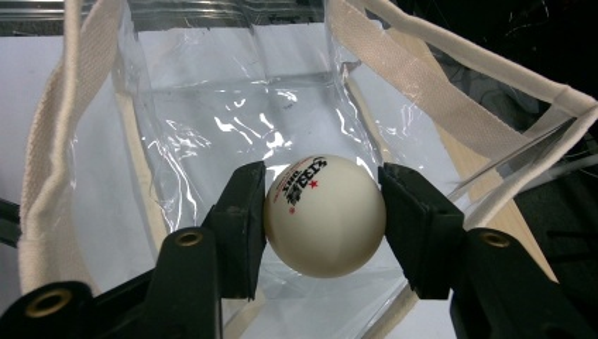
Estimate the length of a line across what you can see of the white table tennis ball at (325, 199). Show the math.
Actual span ~ 3.7 cm
Endpoints: (325, 156), (325, 277)
Span in pixels = 277 - 156 = 121 px
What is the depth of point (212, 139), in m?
0.29
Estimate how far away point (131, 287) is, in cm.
6.5
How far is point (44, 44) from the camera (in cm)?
27.2
